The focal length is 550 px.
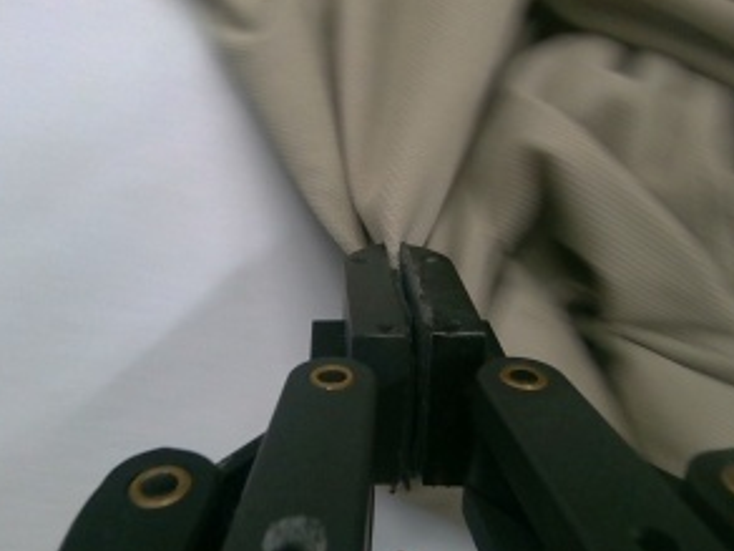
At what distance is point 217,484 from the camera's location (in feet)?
0.195

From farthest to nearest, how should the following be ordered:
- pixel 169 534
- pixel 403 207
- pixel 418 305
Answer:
pixel 403 207 → pixel 418 305 → pixel 169 534

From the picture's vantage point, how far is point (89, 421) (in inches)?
4.21

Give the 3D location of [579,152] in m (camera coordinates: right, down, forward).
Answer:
(0.052, -0.031, 0.138)

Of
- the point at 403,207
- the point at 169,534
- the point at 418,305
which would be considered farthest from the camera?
the point at 403,207

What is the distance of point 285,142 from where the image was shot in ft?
0.438

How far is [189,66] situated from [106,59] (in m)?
0.022

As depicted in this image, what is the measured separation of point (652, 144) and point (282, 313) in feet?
0.403

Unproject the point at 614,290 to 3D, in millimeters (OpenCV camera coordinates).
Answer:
(62, 4, 139)

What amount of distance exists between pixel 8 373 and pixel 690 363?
16.0 cm

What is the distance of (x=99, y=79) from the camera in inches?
5.65

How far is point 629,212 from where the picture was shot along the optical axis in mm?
135

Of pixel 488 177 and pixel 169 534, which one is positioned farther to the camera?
pixel 488 177

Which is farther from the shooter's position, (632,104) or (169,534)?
(632,104)

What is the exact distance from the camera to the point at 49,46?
14.5 cm

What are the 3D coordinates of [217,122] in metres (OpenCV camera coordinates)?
(-0.041, -0.042, 0.148)

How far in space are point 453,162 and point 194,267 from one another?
7.1cm

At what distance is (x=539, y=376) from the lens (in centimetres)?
7.6

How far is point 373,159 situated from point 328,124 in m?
0.015

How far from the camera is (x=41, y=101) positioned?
13.6 centimetres

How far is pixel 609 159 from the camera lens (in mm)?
140

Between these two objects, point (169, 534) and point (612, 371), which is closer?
point (169, 534)
